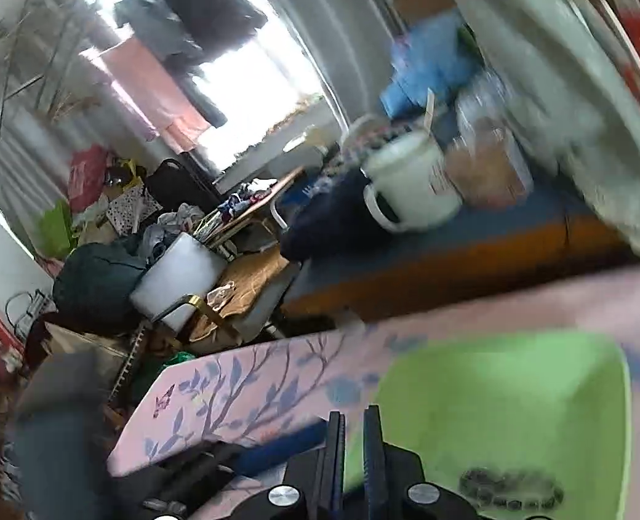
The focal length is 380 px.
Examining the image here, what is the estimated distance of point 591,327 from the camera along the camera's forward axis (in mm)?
228

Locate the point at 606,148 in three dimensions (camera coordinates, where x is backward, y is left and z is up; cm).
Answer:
(-22.6, -21.8, 10.0)

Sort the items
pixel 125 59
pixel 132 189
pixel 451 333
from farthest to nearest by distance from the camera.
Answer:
pixel 132 189 → pixel 125 59 → pixel 451 333

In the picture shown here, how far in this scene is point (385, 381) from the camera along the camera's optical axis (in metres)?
0.258

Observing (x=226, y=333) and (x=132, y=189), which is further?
(x=132, y=189)

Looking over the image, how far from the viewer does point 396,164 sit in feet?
1.220

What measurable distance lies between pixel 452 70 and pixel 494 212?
22.06 inches

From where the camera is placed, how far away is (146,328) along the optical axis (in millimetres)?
1702

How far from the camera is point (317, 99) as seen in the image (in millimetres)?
1759

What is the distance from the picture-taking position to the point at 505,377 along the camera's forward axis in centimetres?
22.1

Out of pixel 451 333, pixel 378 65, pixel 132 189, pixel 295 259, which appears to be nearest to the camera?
pixel 451 333

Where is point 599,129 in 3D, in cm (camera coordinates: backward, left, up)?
(-21.5, -20.3, 11.0)

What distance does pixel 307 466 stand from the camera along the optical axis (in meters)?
0.086

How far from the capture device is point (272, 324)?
1.604m

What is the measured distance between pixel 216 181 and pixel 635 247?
2184 millimetres

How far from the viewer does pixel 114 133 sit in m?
2.244

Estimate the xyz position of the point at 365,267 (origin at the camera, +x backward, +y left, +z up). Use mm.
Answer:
(-431, -52, -8)

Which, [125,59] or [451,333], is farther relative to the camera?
[125,59]

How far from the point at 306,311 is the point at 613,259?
0.369m

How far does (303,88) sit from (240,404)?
5.824 ft

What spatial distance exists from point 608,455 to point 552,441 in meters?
0.050

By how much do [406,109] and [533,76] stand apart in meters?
0.727

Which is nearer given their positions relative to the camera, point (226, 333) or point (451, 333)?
point (451, 333)
